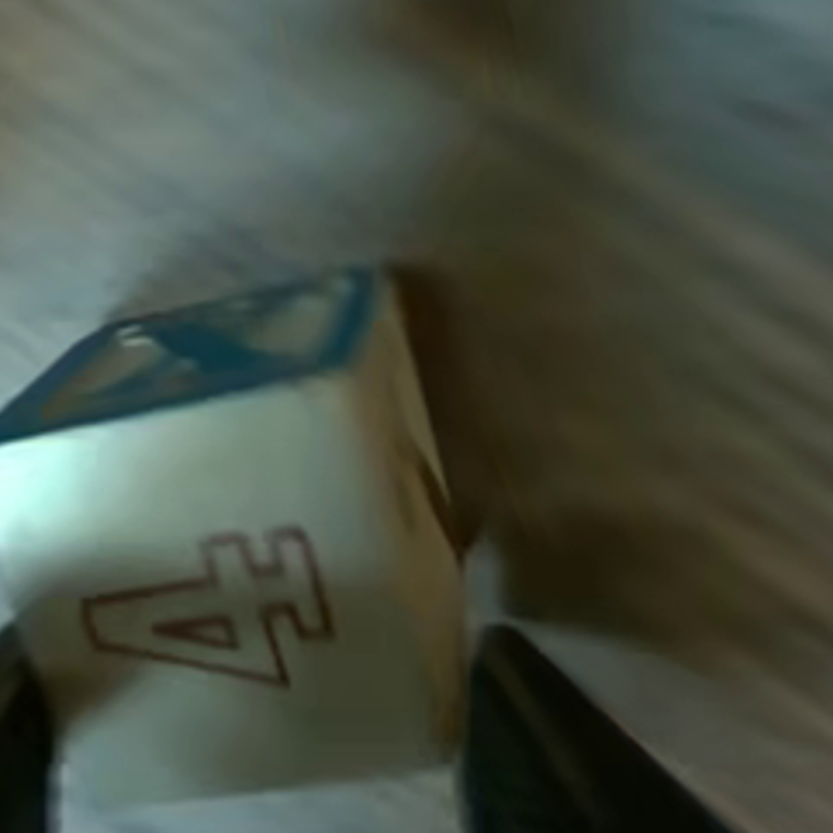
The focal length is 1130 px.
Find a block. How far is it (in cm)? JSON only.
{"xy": [205, 489], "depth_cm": 7.6}
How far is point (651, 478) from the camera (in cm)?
10.0
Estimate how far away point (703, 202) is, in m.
0.093
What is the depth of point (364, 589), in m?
0.076
